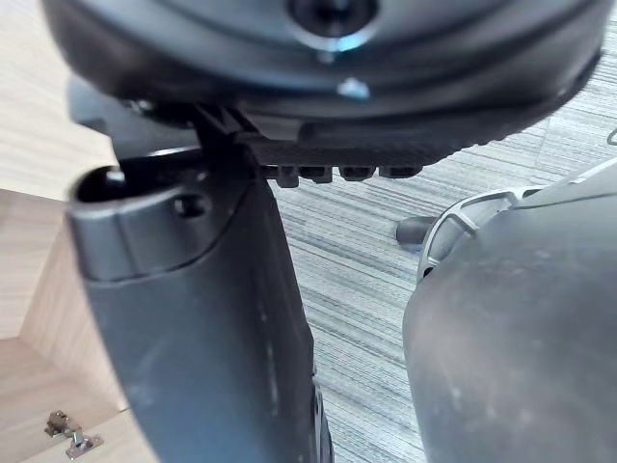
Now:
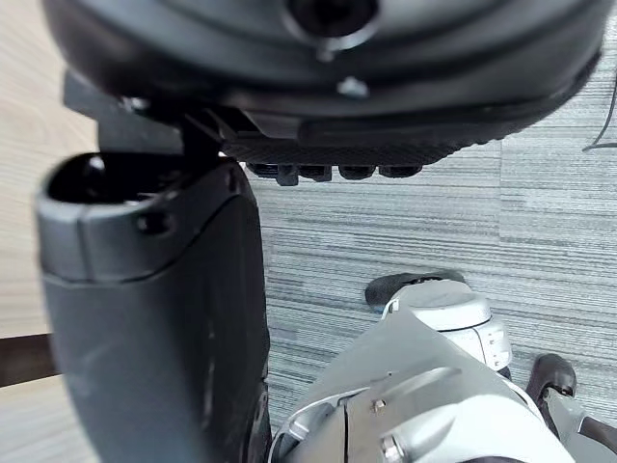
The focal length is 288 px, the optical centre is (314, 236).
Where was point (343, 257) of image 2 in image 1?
[351, 207]
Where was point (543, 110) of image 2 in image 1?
on the gripper
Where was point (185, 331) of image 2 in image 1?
on the gripper
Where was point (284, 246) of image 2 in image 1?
hidden
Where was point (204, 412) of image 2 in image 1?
on the gripper
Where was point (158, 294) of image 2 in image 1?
on the gripper
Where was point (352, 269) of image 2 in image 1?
[357, 221]
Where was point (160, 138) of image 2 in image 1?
moved
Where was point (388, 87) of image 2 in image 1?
on the gripper
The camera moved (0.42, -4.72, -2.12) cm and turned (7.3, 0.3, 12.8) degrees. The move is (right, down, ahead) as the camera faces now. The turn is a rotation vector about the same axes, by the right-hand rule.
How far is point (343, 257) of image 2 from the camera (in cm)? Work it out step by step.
Match in image 1: (351, 207)
Lens distortion: small
Corrected for the turn = (351, 207) rotated by (-7.3, -0.3, -12.8) degrees = (346, 236)
Shift in y = 236 - 257 = -21 px
Pixels from centre = 236 - 236 = 0 px
Depth = (focal length * move down - pixels from centre * move ahead) / shift = (288 * (-4.72) - 0 * (-2.12)) / (-21) = (-1359.36 - 0) / (-21) = -1359.36 / (-21) = 64.7 cm
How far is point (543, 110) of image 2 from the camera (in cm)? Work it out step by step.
Match in image 1: it moves with the camera, so can't triangulate
Estimated depth ≈ 5.5 cm
